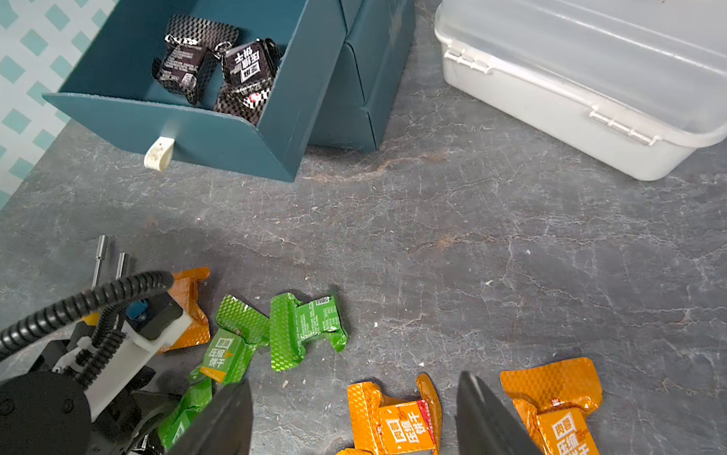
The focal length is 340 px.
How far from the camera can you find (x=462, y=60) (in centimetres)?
36.2

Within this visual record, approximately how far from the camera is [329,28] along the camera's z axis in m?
0.248

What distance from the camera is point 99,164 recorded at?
1.682 ft

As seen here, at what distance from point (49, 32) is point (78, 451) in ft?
2.329

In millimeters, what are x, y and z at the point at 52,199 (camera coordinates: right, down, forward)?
(-485, -41, 501)

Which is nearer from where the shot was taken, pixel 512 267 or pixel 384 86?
pixel 512 267

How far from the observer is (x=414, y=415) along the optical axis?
0.913ft

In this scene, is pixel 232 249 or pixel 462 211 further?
pixel 232 249

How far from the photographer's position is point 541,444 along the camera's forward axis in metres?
0.267

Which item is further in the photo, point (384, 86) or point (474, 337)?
point (384, 86)

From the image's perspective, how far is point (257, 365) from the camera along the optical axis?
0.339m

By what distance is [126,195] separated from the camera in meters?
0.472

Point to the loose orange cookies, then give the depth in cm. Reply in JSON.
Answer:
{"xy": [396, 426], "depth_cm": 27.9}

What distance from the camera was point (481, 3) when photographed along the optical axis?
319 millimetres

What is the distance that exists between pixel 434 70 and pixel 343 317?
0.322 meters

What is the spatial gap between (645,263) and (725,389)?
9.6cm

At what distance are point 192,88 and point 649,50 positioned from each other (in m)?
0.360

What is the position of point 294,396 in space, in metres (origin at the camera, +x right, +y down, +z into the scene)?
(-0.066, 0.148, 0.321)
